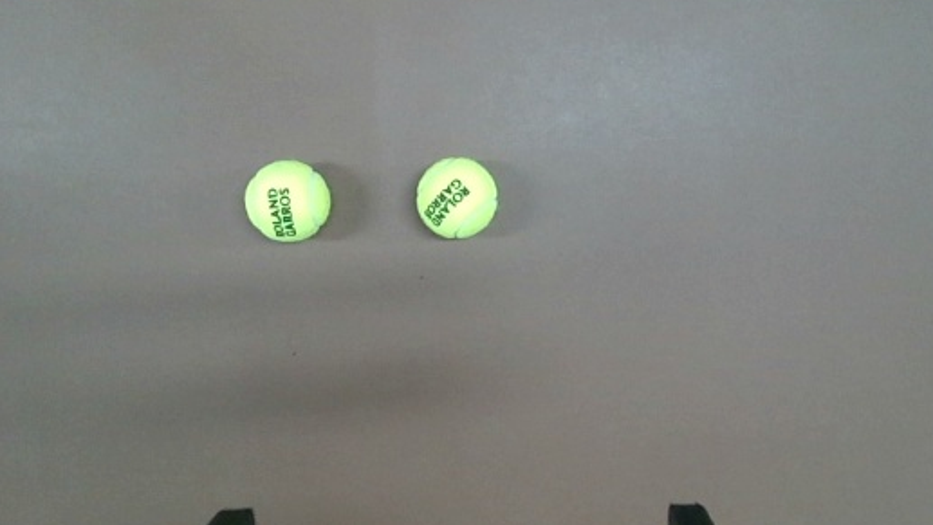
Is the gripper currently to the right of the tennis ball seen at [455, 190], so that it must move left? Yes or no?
Yes.
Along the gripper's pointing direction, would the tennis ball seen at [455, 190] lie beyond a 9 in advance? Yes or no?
Yes.
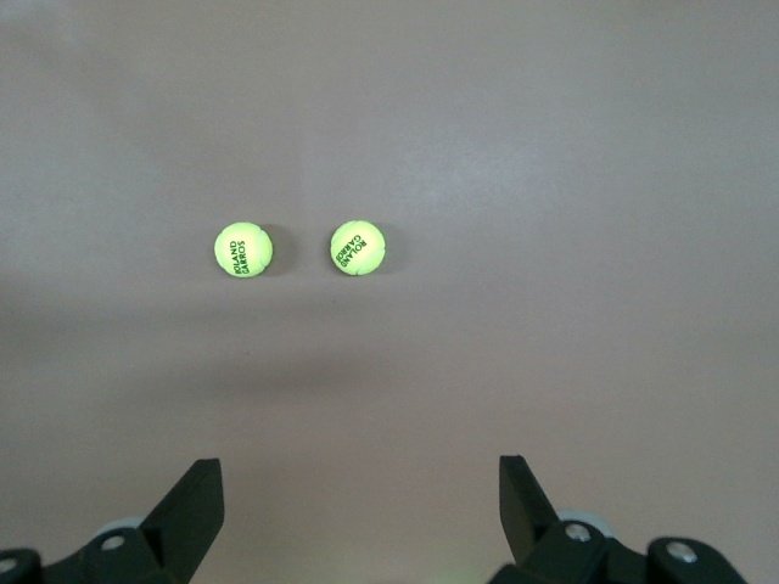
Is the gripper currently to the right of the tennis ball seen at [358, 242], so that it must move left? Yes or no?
Yes.
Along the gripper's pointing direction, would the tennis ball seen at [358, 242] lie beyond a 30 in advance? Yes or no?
No.
